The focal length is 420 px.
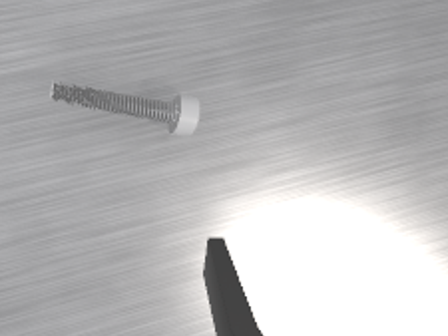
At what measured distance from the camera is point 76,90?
17.9 cm

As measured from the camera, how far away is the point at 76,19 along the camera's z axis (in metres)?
0.187

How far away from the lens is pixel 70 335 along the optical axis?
20.2cm

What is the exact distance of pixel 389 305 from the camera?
278 millimetres

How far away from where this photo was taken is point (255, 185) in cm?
23.4

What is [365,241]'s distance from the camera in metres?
0.265

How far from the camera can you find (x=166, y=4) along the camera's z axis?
203 mm
